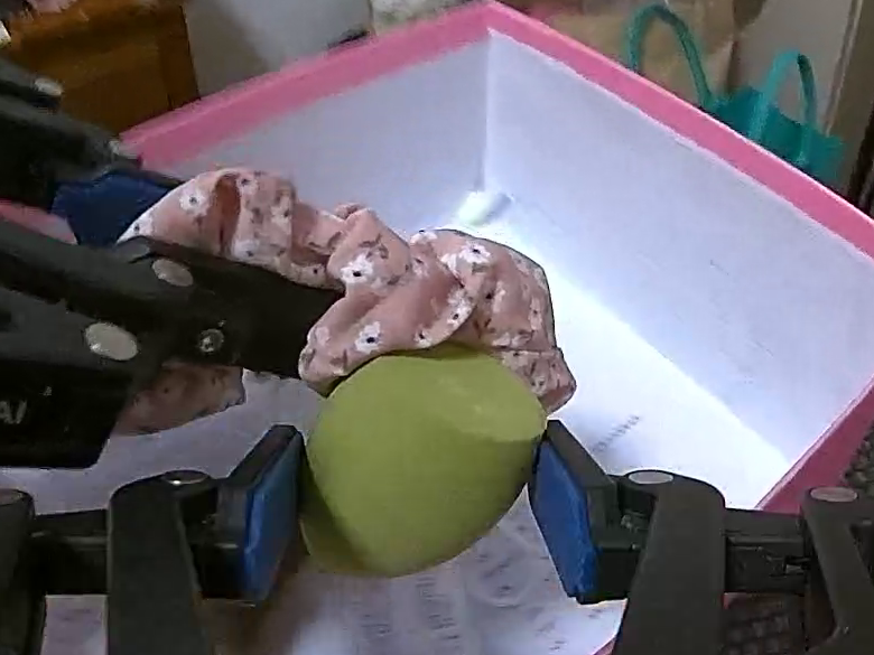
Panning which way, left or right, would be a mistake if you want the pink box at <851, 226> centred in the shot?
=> left
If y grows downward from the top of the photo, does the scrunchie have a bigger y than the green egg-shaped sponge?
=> no
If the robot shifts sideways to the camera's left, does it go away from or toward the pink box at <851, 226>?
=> away from
